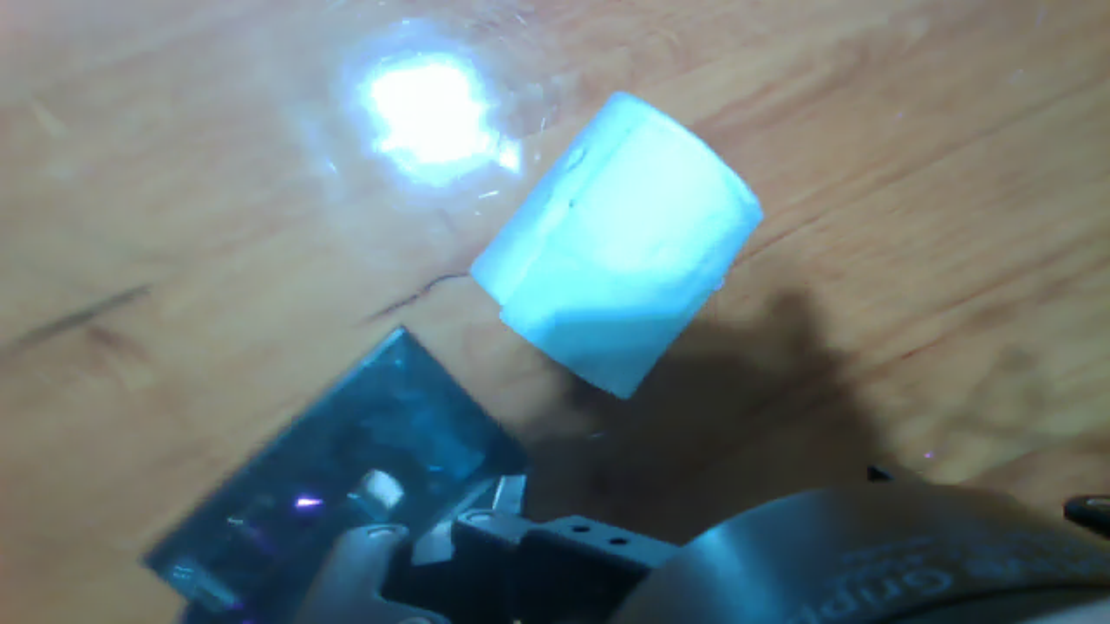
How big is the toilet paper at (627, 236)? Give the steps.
Real span ≈ 10.7 cm
Edge pixels: (538, 346), (703, 144)
Span in the image = sqrt((703 - 538)^2 + (346 - 144)^2) = 261 px
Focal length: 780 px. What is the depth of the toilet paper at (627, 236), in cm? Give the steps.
Distance from the camera = focal length * real span / span in the image = 780 * 10.7 / 261 = 32.0 cm
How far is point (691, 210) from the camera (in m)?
0.326
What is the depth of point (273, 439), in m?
0.413
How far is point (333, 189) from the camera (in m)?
0.400
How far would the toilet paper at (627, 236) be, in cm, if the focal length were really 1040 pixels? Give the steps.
Distance from the camera = focal length * real span / span in the image = 1040 * 10.7 / 261 = 42.6 cm
